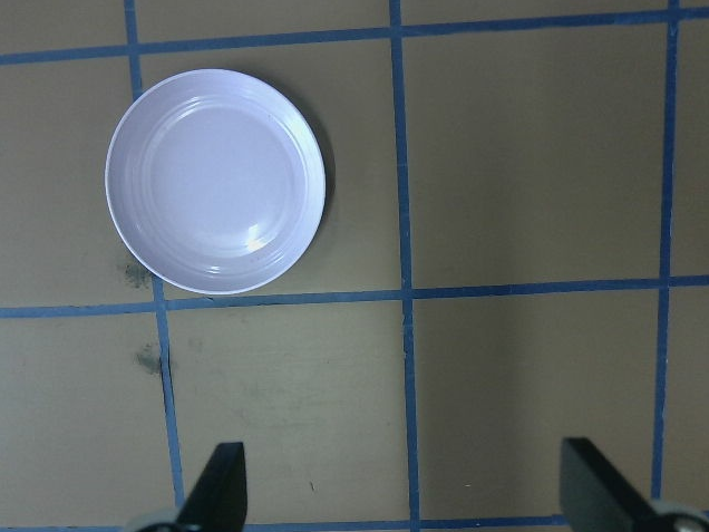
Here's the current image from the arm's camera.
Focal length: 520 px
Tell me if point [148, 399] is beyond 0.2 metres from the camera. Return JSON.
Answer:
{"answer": true}
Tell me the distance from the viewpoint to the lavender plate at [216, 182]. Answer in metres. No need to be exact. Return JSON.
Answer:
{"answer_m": 0.48}
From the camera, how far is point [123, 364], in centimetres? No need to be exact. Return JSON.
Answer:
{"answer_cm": 52}
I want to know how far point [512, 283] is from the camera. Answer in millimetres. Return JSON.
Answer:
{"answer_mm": 486}
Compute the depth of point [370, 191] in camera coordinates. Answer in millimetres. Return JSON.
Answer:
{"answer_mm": 481}
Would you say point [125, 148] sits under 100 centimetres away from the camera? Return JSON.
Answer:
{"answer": true}
